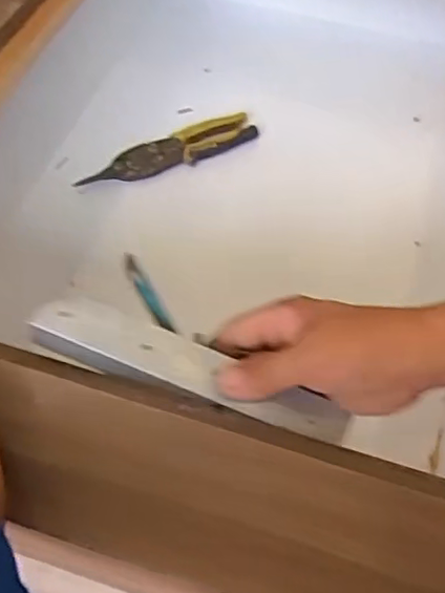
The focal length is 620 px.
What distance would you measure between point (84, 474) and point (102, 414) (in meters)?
0.04

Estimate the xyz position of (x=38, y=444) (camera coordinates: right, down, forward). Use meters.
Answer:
(-0.106, 0.086, 0.371)

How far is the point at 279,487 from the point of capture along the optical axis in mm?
356

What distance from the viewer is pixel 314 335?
373mm

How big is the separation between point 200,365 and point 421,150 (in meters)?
0.56

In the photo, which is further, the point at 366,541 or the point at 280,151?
the point at 280,151

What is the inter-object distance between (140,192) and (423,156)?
0.38 meters

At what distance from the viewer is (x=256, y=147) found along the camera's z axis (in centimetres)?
80.5

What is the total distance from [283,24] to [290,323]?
709 millimetres

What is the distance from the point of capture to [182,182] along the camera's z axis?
79.0 centimetres

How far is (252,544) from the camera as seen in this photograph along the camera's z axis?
340 mm

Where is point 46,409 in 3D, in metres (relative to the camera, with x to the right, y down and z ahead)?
(-0.104, 0.068, 0.381)

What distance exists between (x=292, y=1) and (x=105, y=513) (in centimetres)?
79.4

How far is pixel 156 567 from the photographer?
33.6 cm

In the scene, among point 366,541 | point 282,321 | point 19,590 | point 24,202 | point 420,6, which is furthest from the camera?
point 420,6

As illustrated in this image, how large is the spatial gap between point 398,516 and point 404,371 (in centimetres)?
8.2

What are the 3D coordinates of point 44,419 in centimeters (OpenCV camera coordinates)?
(-10.5, 7.3, 37.8)

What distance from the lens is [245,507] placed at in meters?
0.35

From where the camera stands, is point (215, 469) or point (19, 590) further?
point (215, 469)

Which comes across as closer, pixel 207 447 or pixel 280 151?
pixel 207 447

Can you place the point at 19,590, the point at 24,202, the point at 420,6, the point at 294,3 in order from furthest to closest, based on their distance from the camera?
1. the point at 294,3
2. the point at 420,6
3. the point at 24,202
4. the point at 19,590

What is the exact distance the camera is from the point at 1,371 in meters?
0.40

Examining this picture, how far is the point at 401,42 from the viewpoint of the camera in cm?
91.2
